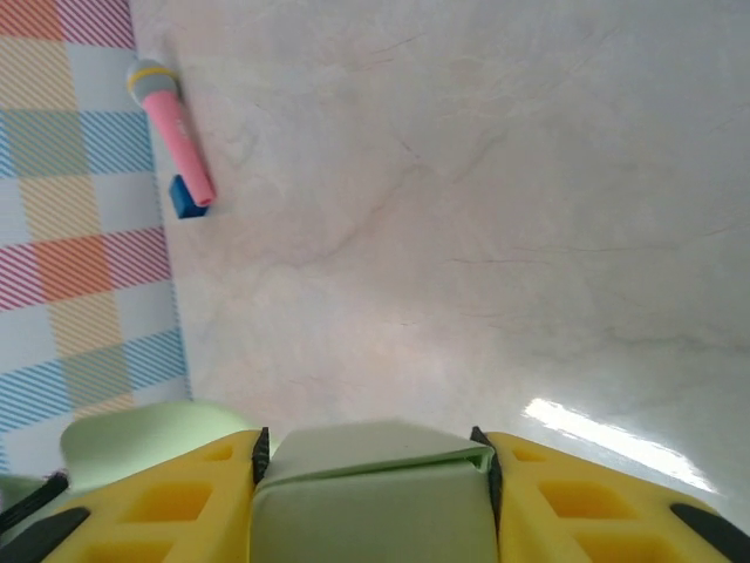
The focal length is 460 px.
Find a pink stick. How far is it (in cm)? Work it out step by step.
Position in the image: (162, 108)
Edges: (154, 92), (212, 200)
Size in the image = sqrt((212 - 154)**2 + (200 - 92)**2) = 123 px
Real size ~ 13.4 cm
Depth = focal length * real size / size in the image = 460 * 13.4 / 123 = 50.1 cm
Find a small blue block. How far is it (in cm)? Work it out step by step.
Position in the image: (185, 208)
Edges: (170, 186), (197, 216)
Size in the image = sqrt((197 - 170)**2 + (216 - 186)**2) = 40 px
Real size ~ 4.4 cm
Depth = focal length * real size / size in the image = 460 * 4.4 / 40 = 50.6 cm
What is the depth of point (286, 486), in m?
0.07
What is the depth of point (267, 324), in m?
0.48
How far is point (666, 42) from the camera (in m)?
0.17
